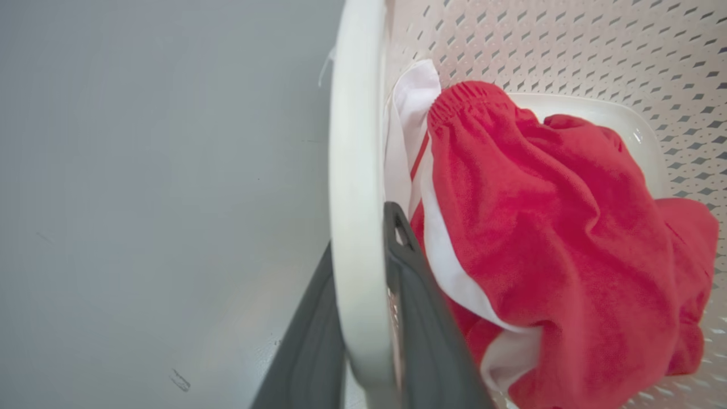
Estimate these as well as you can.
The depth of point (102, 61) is 0.218m.
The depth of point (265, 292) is 0.209m.
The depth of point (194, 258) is 0.208m.
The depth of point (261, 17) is 0.230m.
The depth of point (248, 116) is 0.221m.
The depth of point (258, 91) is 0.223m.
